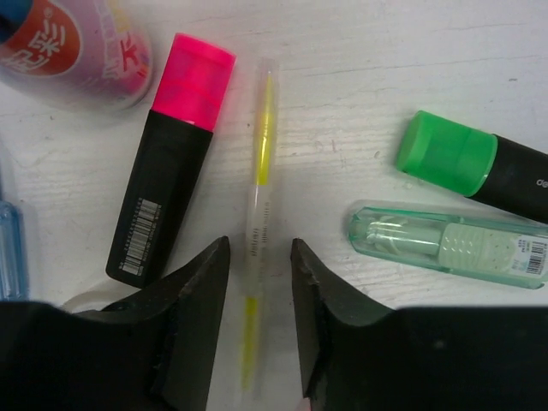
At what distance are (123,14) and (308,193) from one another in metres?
0.10

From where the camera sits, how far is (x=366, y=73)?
0.14 metres

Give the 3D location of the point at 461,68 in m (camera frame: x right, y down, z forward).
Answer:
(0.081, -0.061, 0.143)

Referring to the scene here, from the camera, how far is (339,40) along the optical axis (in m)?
0.14

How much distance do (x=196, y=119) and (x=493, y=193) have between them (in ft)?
0.40

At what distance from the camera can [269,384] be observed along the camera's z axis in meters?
0.16

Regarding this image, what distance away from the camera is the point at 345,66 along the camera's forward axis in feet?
0.47

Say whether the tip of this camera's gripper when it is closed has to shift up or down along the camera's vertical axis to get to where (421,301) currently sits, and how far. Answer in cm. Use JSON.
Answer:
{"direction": "down", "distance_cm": 2.5}

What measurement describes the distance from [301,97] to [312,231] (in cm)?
5.9

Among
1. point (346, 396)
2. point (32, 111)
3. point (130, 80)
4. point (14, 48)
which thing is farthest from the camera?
point (32, 111)

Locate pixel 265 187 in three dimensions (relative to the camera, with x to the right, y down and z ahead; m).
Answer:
(-0.004, -0.010, 0.148)

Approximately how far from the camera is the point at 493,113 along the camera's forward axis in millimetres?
144

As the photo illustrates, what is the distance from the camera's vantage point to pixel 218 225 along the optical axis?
150mm

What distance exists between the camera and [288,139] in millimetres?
147

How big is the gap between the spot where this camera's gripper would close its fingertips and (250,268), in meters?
0.01

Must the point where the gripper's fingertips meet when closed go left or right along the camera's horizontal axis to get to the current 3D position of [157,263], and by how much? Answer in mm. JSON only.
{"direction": "left", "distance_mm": 43}

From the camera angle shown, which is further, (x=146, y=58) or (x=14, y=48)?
(x=146, y=58)

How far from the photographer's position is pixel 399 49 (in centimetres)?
14.3

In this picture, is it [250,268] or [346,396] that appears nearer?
[346,396]

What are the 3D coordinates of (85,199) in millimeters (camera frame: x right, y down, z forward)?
(-85, -5, 150)

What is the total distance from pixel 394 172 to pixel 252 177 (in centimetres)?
6.2

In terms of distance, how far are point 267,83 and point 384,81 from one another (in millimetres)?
50

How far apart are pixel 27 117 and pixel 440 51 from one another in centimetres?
18.3

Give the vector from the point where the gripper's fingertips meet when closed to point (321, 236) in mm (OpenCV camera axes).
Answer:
(27, -5, 0)

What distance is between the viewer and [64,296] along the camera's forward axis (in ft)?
0.51

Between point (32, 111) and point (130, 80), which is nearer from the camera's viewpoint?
point (130, 80)

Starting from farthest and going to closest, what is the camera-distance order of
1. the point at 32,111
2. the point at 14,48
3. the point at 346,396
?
1. the point at 32,111
2. the point at 14,48
3. the point at 346,396
